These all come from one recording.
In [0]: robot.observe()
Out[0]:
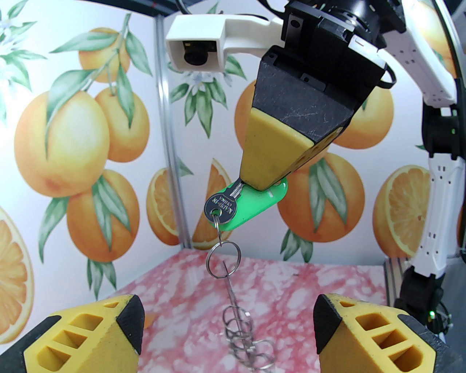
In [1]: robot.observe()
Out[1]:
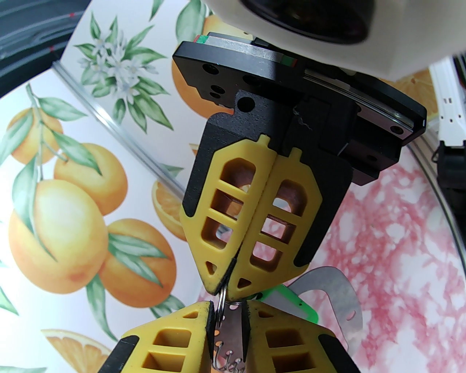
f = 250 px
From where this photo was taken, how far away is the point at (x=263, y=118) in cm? 8 cm, roughly.
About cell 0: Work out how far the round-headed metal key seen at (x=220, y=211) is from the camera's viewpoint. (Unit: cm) It's 13 cm away.
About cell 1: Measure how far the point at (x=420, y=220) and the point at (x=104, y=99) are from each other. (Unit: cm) Around 94 cm, point to point.
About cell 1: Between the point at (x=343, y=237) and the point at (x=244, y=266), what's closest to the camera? It's the point at (x=244, y=266).
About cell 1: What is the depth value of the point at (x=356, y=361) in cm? It's roughly 26 cm from the lens.
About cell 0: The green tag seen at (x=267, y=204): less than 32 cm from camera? Yes.
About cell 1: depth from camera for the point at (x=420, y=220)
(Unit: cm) Close to 35 cm.
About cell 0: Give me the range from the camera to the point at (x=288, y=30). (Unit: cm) It's roughly 12 cm from the lens.
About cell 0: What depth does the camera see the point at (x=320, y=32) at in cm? Estimated at 10 cm.
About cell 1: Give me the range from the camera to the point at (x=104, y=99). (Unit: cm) 72 cm, roughly.
